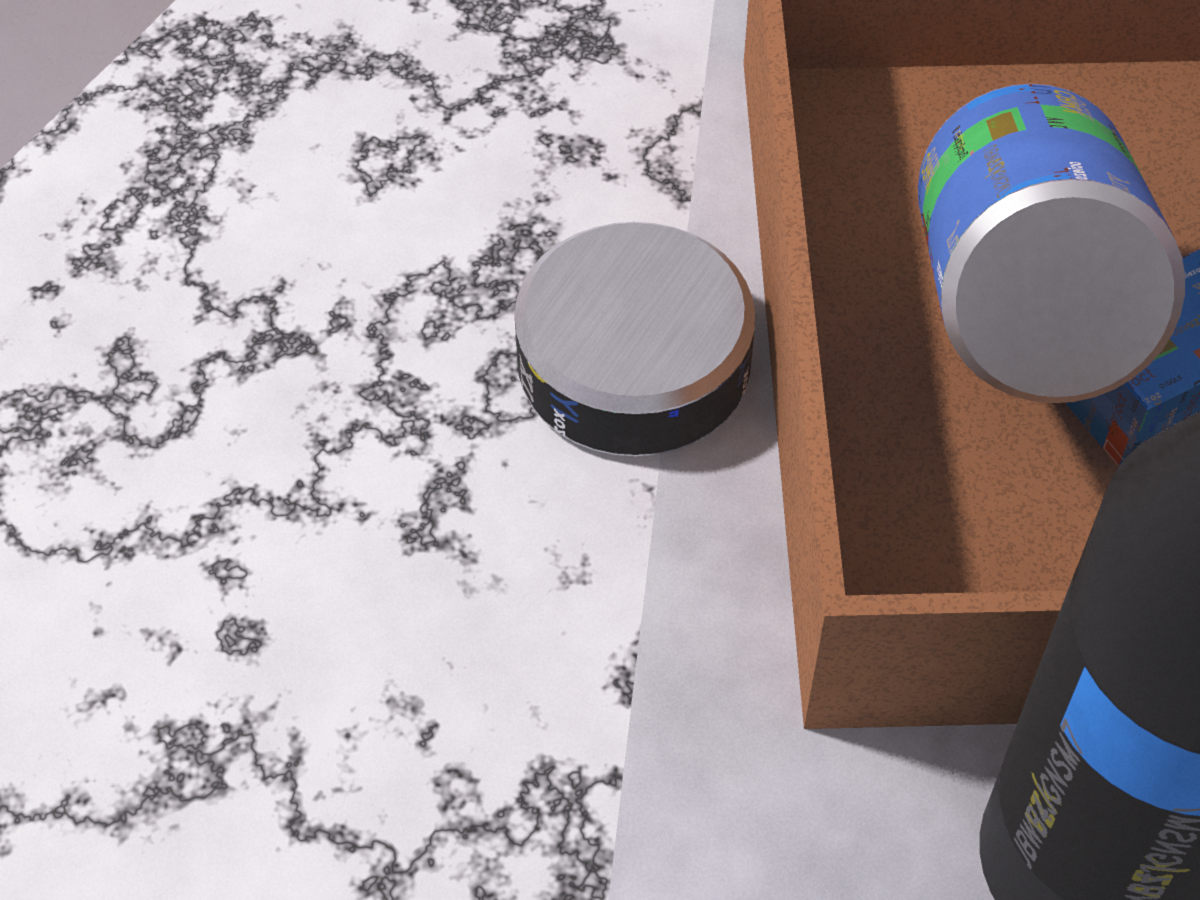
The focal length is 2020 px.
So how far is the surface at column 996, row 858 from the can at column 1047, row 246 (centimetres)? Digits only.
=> 18.6
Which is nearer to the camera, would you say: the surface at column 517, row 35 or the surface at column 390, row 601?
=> surface at column 390, row 601
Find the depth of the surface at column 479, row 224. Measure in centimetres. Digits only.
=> 77.6
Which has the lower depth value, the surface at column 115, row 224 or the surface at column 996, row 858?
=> surface at column 996, row 858
